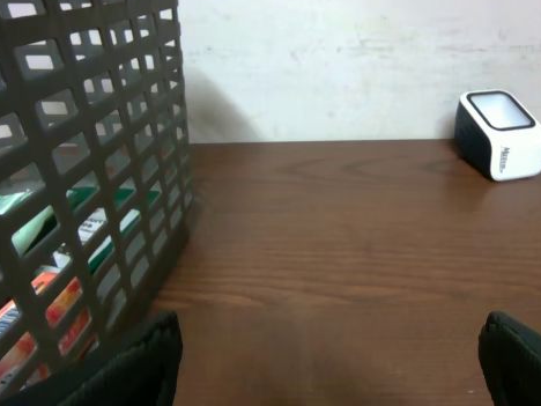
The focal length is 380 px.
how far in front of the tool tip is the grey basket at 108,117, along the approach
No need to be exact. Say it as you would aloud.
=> sixteen centimetres
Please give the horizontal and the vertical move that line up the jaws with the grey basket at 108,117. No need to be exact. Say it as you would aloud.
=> fourteen centimetres left / one centimetre up
